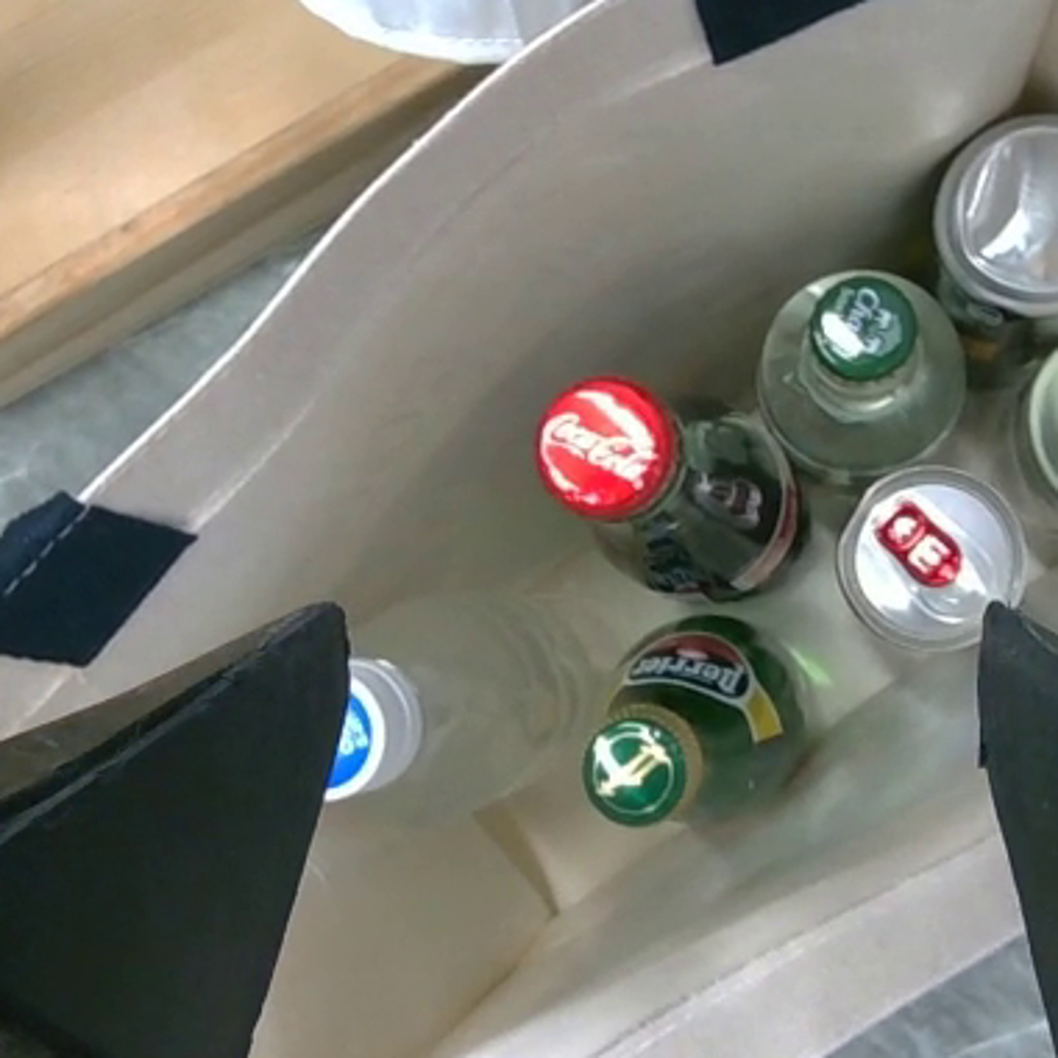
In image coordinates where y increases downward, which object has the bigger y value: the red cap located at x=608, y=441 or the green bottle located at x=714, y=686? Answer: the green bottle
For a person standing opposite the camera and facing it, which side of the red cap located at x=608, y=441 is the silver can located at x=931, y=547 on from their point of view, right or left? Answer: left
In the camera image, which way does the gripper travel when it goes straight from the silver can located at x=931, y=547 over to the green bottle located at x=714, y=686: right or left? Answer: left
Suppose a depth sensor's output is colored so far things are bright and near things are dark. Which of the silver can located at x=931, y=547 or the red cap located at x=608, y=441 shows up brighter? Answer: the silver can
Using the usual image convention with the origin at the top-left corner, which has a smaller row index: the green bottle located at x=714, y=686 or the red cap located at x=608, y=441? Answer: the red cap
